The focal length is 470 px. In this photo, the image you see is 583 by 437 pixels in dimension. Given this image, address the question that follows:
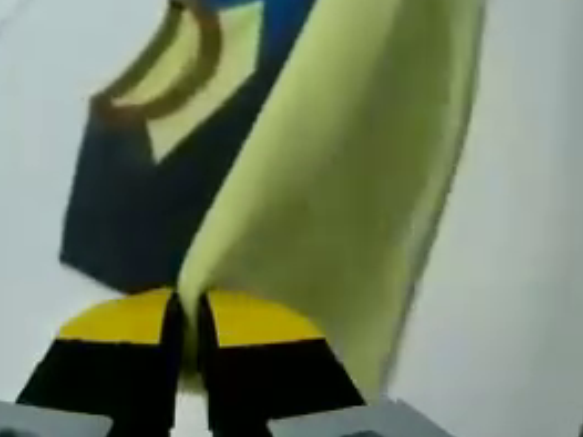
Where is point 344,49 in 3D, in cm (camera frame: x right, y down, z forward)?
(2.2, -6.4, 17.5)

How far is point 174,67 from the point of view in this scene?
33.8 centimetres

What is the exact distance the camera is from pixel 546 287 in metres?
0.268

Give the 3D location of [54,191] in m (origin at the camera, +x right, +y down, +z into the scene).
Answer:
(-0.167, -0.014, 0.306)

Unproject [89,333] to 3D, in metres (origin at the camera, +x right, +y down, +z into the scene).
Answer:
(-0.042, 0.027, 0.094)

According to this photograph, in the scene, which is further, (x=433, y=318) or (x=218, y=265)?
(x=433, y=318)

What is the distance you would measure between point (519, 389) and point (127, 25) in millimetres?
406

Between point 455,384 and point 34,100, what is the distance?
371 millimetres

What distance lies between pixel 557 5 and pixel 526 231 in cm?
22.0

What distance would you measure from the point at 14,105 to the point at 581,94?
46.6 centimetres

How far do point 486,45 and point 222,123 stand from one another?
21.7 centimetres

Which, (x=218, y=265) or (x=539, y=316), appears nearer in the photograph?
(x=218, y=265)

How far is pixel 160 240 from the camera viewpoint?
0.288 metres

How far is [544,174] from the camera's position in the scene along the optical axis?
0.294m

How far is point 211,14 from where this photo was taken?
353 mm

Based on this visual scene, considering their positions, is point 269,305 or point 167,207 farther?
point 167,207

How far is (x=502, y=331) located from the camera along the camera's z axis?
26.1 centimetres

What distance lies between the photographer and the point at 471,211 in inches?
11.37

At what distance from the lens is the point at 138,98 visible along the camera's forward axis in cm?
32.9

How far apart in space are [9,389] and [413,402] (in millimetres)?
245

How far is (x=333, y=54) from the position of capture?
0.565ft

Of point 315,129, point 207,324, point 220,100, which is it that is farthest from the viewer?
point 220,100

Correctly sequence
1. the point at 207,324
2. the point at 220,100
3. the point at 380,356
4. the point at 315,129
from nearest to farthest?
the point at 207,324 → the point at 315,129 → the point at 380,356 → the point at 220,100
